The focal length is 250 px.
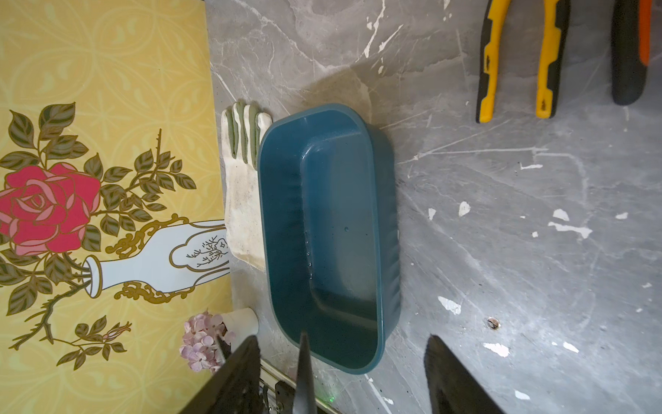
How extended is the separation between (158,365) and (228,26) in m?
0.598

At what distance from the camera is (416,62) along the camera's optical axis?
0.774ft

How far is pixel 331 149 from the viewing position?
1.012ft

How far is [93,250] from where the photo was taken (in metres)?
0.424

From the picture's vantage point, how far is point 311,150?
32.7 cm

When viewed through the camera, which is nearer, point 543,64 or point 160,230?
point 543,64

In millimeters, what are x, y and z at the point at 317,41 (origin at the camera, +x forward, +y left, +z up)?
(309, 15, 190)

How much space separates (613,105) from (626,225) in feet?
0.243

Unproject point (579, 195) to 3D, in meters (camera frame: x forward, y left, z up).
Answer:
(0.174, -0.178, 0.008)

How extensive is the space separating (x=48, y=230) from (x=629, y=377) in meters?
0.669

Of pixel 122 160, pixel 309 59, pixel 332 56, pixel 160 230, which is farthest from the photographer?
pixel 160 230

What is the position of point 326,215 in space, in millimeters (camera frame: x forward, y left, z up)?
(325, 4, -10)

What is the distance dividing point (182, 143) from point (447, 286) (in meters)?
0.532

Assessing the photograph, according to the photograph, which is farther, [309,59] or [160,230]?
[160,230]

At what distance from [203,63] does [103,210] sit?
324mm

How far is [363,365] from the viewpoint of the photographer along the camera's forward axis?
0.236 m

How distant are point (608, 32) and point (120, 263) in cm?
65.2

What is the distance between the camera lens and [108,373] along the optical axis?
1.448 ft

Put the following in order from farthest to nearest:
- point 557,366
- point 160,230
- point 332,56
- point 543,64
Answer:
point 160,230 > point 332,56 > point 557,366 > point 543,64

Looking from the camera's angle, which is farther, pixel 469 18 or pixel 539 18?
pixel 469 18

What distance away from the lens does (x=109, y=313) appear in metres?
0.440

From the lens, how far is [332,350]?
0.272m

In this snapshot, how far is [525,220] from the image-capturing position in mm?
195
